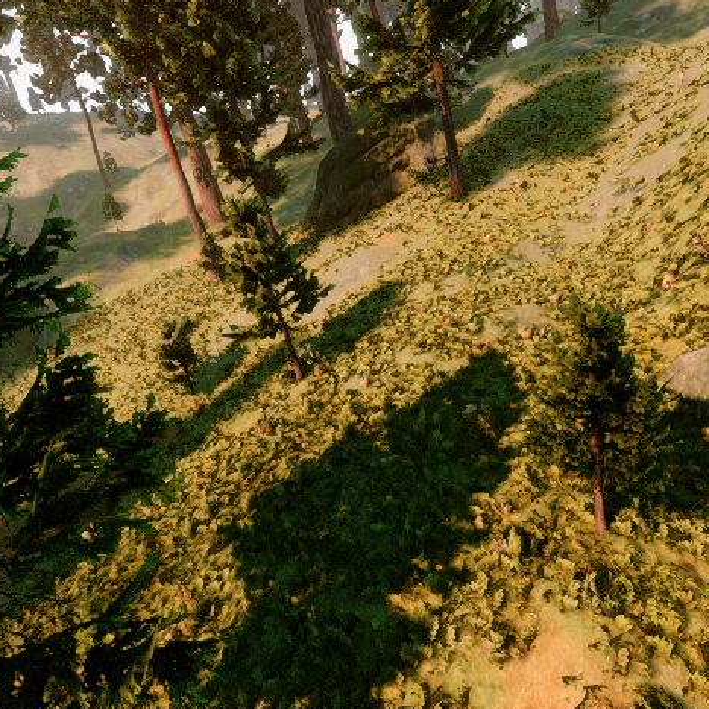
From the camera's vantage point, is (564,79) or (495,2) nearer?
(495,2)

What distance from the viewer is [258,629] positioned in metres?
8.77

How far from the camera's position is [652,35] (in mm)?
37628

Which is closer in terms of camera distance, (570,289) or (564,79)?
(570,289)

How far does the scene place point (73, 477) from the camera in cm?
786

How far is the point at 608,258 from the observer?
14938 millimetres

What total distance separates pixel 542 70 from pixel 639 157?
17739 millimetres

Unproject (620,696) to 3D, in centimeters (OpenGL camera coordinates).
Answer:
(313, -398, -605)

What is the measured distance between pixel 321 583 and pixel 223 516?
399 centimetres

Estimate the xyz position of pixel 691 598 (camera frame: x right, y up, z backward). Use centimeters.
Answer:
(429, -307, -638)

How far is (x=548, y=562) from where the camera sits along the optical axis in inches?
283

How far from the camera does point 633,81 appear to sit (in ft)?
82.7

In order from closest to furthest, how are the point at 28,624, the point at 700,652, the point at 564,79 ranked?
the point at 700,652 < the point at 28,624 < the point at 564,79

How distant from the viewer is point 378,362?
14.5 meters

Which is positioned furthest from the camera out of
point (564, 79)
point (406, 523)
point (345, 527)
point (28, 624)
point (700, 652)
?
point (564, 79)

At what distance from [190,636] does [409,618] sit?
162 inches

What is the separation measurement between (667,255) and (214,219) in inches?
1412

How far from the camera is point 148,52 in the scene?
1086 inches

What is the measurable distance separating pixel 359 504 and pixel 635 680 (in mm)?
4966

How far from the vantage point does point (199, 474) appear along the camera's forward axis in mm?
14920

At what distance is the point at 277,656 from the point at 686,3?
54167 millimetres

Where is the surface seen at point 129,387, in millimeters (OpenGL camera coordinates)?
(-10934, -1506, -24383)

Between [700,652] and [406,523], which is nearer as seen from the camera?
[700,652]
